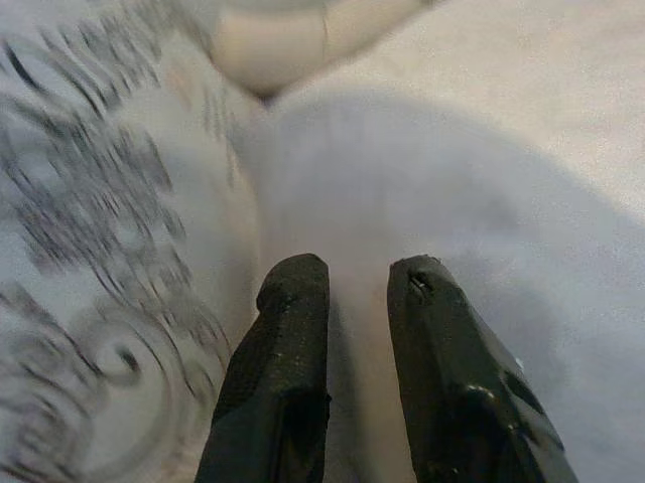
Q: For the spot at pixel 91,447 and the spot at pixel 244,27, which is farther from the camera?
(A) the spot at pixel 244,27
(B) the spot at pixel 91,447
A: A
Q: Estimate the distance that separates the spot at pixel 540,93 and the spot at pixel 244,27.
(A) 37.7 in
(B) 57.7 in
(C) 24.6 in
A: C
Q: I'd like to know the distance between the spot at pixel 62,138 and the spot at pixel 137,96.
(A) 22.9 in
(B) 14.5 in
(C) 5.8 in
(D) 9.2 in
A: C
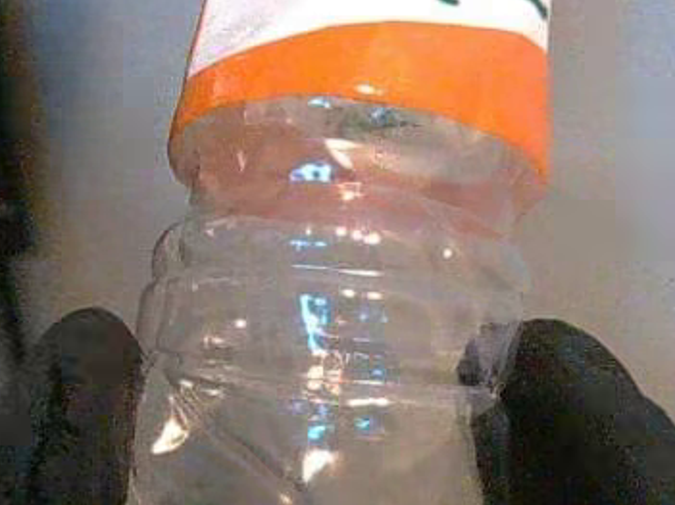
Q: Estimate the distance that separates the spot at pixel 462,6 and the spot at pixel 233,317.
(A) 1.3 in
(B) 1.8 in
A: B
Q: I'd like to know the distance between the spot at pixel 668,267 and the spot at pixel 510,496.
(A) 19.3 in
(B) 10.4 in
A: B
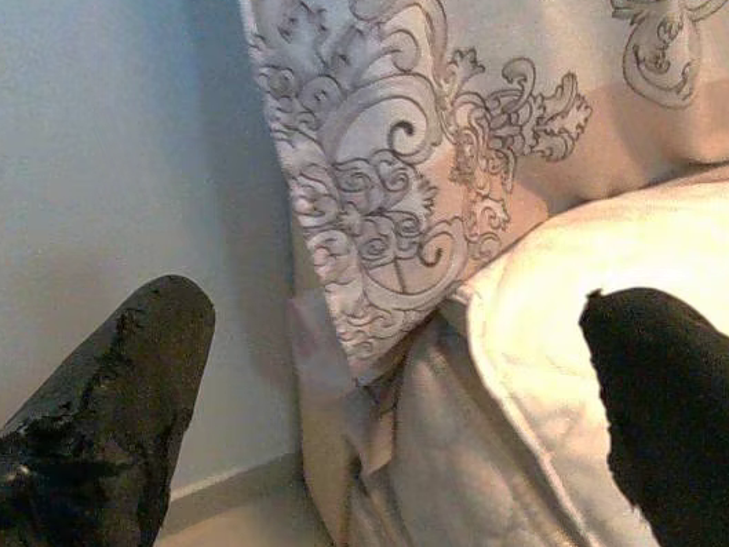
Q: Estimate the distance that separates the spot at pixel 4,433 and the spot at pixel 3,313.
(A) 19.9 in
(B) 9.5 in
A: A
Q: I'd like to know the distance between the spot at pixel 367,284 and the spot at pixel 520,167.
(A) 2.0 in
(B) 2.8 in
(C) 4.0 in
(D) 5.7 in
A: D
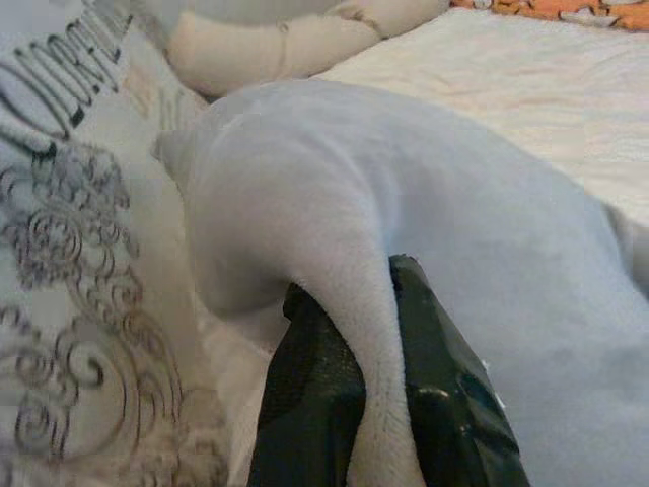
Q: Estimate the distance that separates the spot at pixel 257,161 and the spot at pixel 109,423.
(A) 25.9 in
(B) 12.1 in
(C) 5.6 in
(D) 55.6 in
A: C
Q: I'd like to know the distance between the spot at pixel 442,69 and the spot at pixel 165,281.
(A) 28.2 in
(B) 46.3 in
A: A
